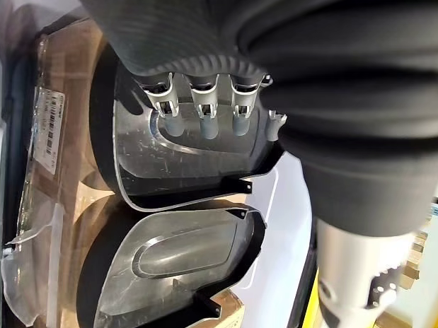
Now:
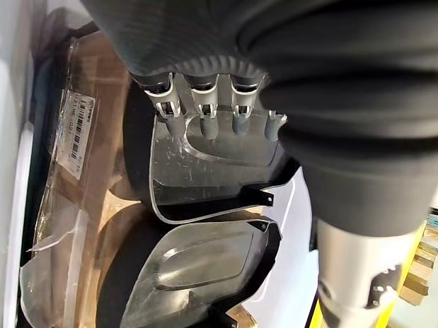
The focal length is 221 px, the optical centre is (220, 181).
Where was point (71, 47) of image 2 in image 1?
[41, 44]
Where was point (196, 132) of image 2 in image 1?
[168, 124]
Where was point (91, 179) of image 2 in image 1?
[65, 172]
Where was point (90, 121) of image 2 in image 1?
[61, 116]
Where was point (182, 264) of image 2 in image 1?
[163, 253]
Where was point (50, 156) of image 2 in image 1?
[27, 153]
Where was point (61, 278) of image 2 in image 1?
[43, 270]
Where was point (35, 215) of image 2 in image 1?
[17, 212]
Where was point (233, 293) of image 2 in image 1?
[219, 280]
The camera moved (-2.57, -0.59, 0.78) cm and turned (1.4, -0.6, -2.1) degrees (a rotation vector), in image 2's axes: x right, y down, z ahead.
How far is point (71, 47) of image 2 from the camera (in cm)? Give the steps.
Same point in image 1: (41, 44)
Lens distortion: small
Without the rotation = (41, 44) rotated by (-1.4, 0.6, 2.1) degrees = (52, 46)
Parallax in x = 52 − 71 = -19 px
Pixels from centre = 52 − 220 = -168 px
Depth = (focal length × move right − pixels from centre × move ahead) ÷ parallax = (221 × (-2.57) − (-168) × 0.78) ÷ (-19) = (-567.97 − (-131.04)) ÷ (-19) = -436.93 ÷ (-19) = 23.0 cm
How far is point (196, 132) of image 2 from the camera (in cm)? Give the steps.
Same point in image 1: (168, 124)
Lens distortion: small
Without the rotation = (168, 124) rotated by (-1.4, 0.6, 2.1) degrees = (173, 128)
Parallax in x = 173 − 196 = -23 px
Pixels from centre = 173 − 220 = -47 px
Depth = (focal length × move right − pixels from centre × move ahead) ÷ parallax = (221 × (-2.57) − (-47) × 0.78) ÷ (-23) = (-567.97 − (-36.66)) ÷ (-23) = -531.31 ÷ (-23) = 23.1 cm
